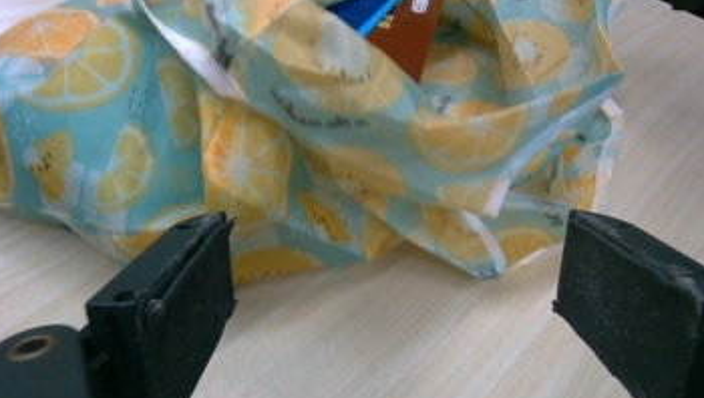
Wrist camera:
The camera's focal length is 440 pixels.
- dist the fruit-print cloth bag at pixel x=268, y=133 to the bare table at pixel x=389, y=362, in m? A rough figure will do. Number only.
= 0.10
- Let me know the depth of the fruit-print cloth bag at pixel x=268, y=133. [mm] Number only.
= 155
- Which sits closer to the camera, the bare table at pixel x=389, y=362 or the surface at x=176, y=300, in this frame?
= surface at x=176, y=300
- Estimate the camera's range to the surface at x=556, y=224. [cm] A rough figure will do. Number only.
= 21
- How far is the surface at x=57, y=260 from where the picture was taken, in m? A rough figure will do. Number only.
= 0.19
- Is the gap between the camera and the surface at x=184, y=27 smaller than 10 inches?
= yes
